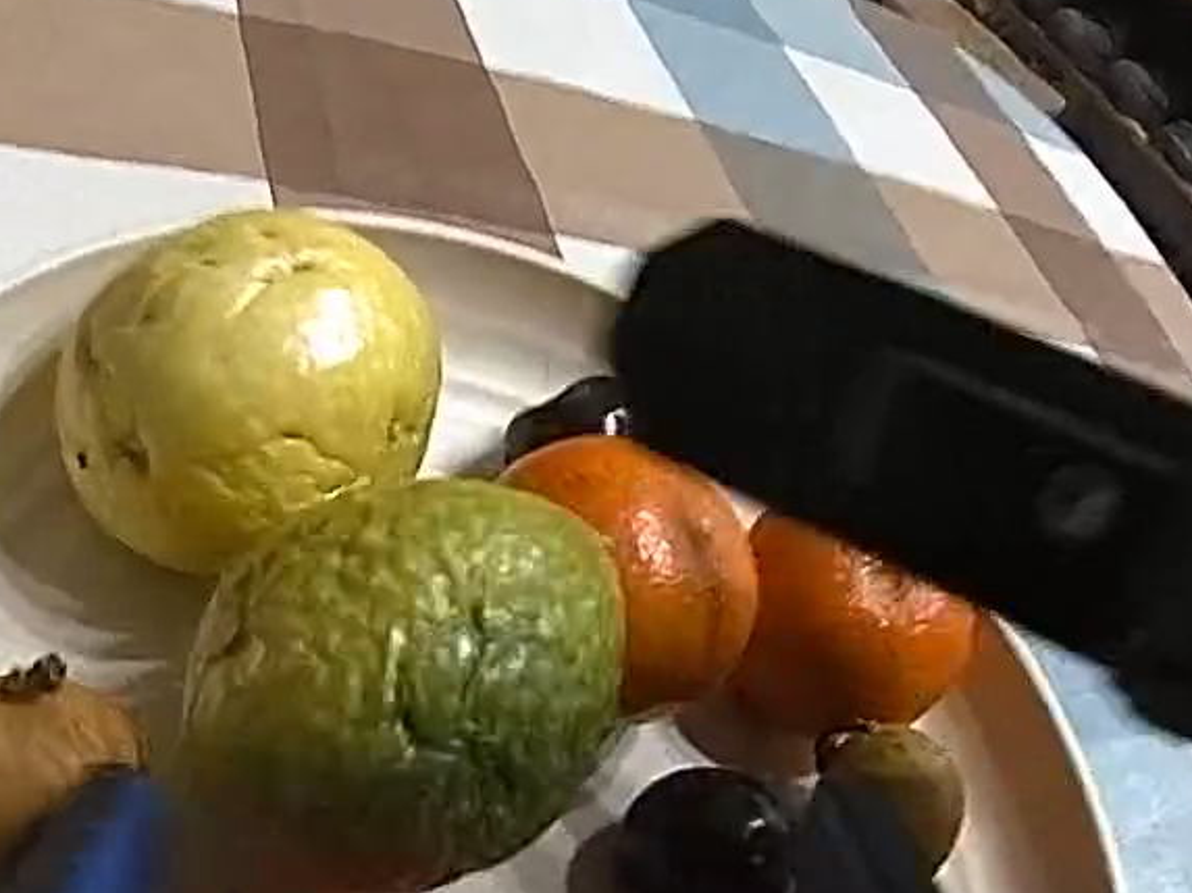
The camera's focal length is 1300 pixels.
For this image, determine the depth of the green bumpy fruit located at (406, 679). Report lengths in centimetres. Around 14.6 centimetres.
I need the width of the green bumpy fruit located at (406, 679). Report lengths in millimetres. Around 51 millimetres.
